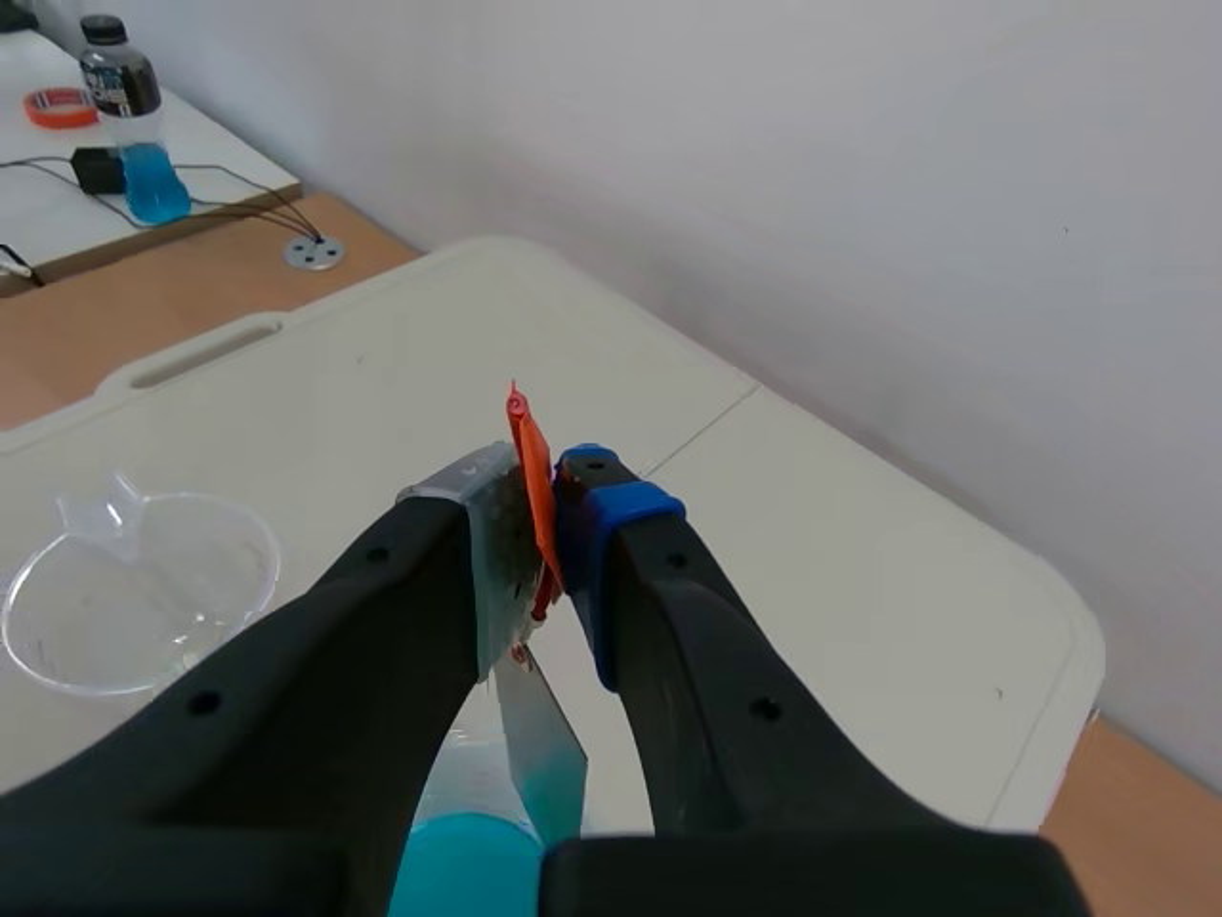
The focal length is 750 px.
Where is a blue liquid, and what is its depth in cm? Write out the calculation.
Pixel: (159, 199)
Opposite edges: (151, 144), (161, 221)
Size in the image = √((161 − 151)² + (221 − 144)²) = 78 px
True size ≈ 9.1 cm
Distance = focal length × true size / size in the image = 750 × 9.1 / 78 = 87.5 cm
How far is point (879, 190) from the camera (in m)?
0.56
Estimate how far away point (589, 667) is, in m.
0.38
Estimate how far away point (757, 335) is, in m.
0.70
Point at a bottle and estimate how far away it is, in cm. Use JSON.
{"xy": [121, 77], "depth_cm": 80.1}
